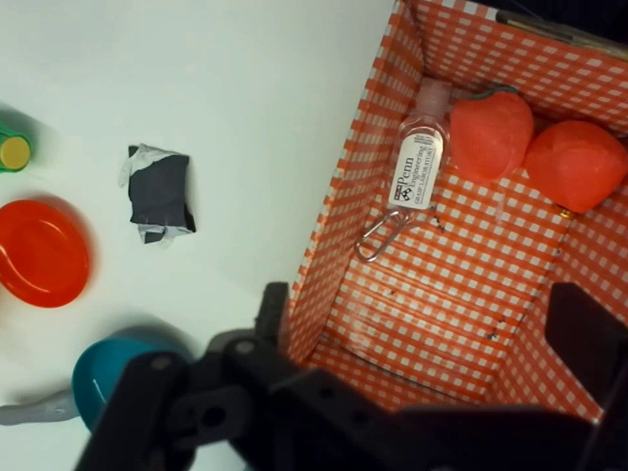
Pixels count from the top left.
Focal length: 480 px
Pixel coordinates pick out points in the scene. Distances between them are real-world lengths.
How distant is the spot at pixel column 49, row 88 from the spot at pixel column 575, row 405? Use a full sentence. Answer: The distance from the spot at pixel column 575, row 405 to the spot at pixel column 49, row 88 is 0.429 m.
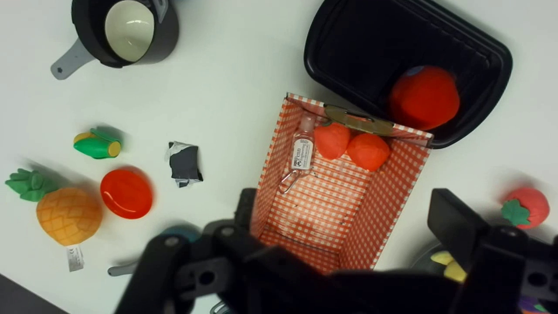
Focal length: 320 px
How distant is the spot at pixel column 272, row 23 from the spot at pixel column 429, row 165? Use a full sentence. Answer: The distance from the spot at pixel column 429, row 165 to the spot at pixel column 272, row 23 is 0.306 m.
